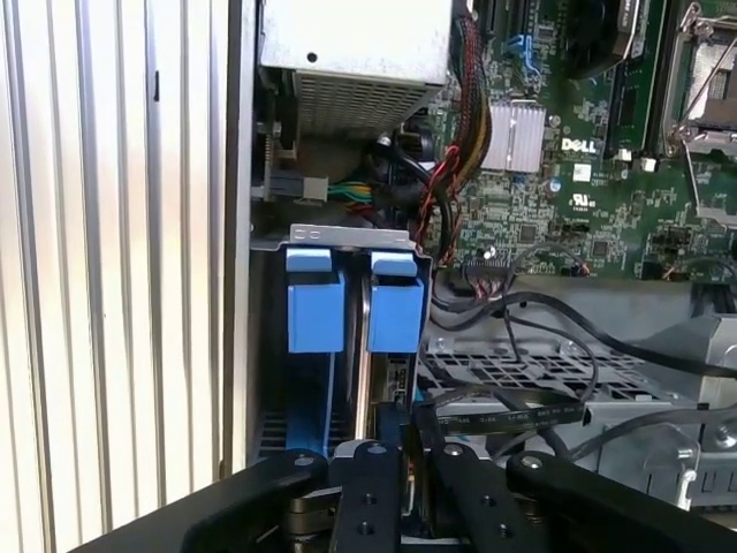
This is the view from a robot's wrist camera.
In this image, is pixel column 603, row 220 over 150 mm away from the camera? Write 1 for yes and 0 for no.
1
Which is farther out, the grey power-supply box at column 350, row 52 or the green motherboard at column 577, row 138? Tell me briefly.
Looks like the green motherboard.
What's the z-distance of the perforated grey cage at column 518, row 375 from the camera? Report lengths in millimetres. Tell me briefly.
The perforated grey cage at column 518, row 375 sits about 297 mm away.
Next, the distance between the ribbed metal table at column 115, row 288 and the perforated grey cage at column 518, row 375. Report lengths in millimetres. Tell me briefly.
roughly 270 mm
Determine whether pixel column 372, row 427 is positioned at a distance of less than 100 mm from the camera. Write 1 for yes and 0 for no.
0
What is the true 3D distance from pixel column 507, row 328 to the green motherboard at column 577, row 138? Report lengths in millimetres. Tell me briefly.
About 142 mm.
